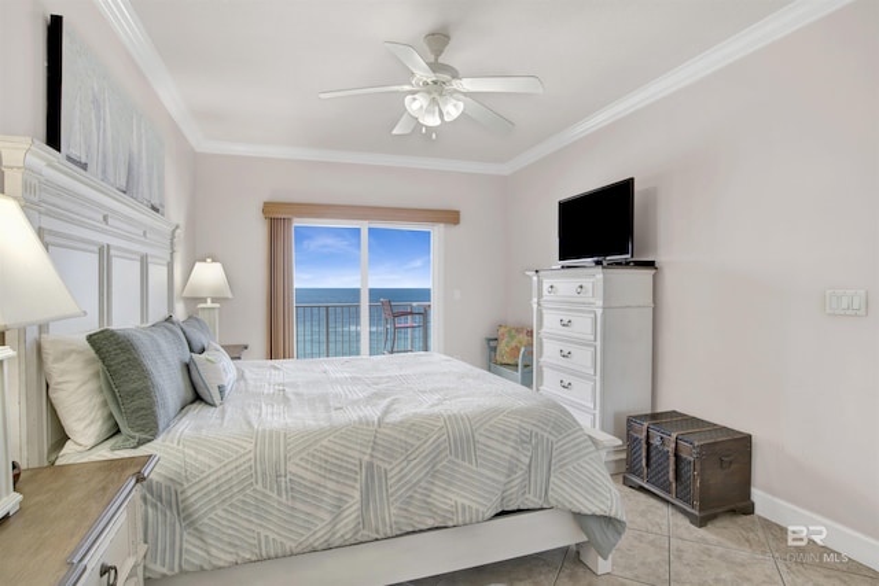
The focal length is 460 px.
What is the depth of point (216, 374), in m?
2.04
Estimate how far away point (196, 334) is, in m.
2.58
